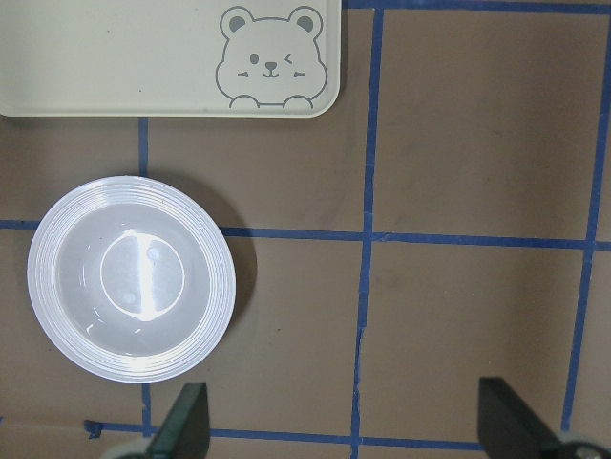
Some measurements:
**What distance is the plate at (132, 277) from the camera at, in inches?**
Roughly 19.4 in from the viewpoint.

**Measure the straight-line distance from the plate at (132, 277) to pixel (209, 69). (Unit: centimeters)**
About 24.0 cm, straight-line.

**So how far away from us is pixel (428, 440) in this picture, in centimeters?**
About 51.3 cm.

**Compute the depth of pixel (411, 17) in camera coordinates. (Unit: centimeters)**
44.9 cm.

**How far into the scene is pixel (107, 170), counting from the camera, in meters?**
Maybe 0.483 m.

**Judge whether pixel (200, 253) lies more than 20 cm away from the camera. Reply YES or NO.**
YES

